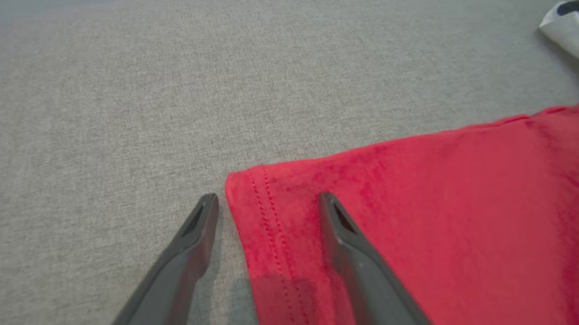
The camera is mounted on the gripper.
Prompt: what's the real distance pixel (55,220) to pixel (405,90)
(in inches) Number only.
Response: 7.7

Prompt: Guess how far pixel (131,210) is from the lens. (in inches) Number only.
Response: 4.2

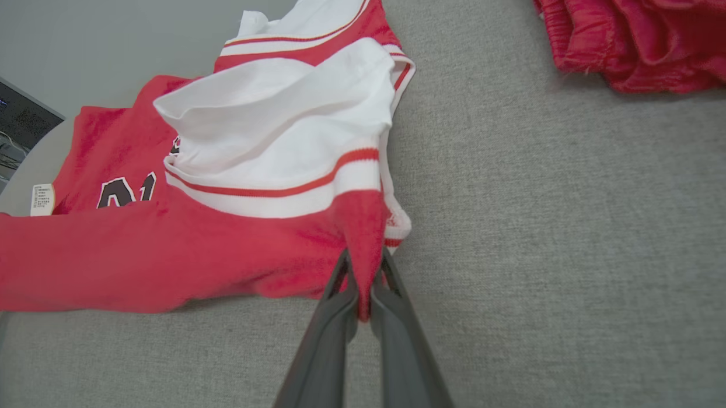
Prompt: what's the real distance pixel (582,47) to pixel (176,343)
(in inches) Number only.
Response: 10.1

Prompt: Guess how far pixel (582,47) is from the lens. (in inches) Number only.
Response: 4.8

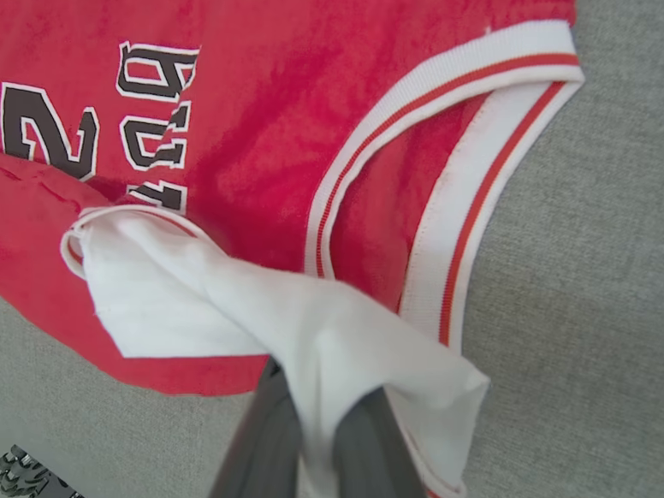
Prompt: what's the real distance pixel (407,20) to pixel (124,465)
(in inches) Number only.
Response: 10.1

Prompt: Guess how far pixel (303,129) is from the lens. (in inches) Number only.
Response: 6.7

